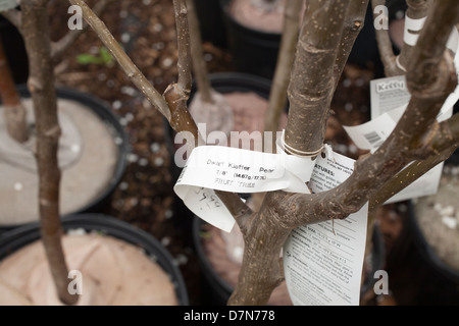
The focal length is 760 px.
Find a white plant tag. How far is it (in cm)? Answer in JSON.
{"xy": [327, 247], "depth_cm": 71.7}
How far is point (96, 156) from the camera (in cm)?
126.6
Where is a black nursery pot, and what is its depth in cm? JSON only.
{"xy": [223, 289], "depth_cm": 104.4}
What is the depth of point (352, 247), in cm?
70.3
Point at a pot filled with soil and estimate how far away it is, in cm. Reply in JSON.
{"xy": [230, 262], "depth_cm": 110.2}
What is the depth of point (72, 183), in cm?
122.3
